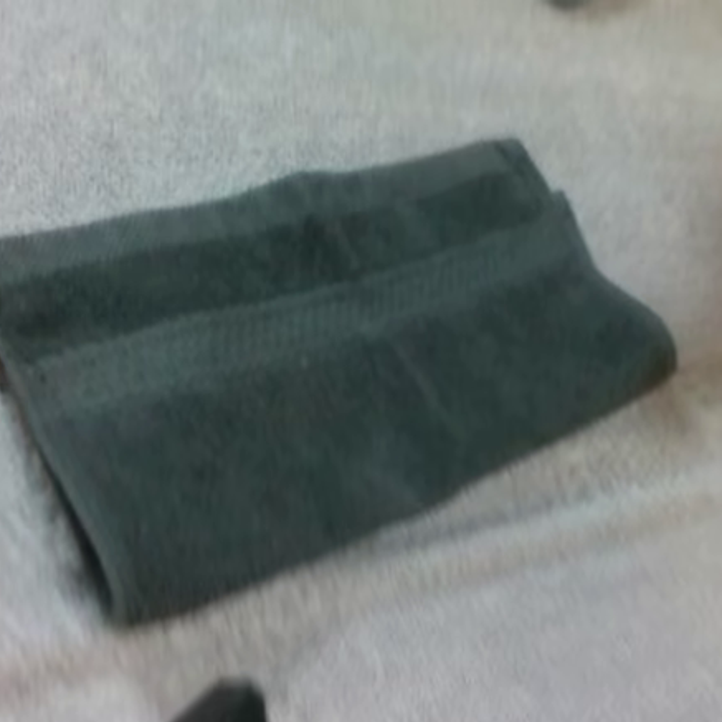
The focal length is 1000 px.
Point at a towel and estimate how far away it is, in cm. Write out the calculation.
Location: (258, 375)
Edges: (259, 188), (397, 519)
Span in pixels = sqrt((397 - 259)**2 + (519 - 188)**2) = 359 px
Real span ~ 14.0 cm
Depth = focal length * real span / span in pixels = 1000 * 14.0 / 359 = 39.0 cm
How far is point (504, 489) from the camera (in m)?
0.432
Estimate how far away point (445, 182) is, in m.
0.458
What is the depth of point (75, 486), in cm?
32.0
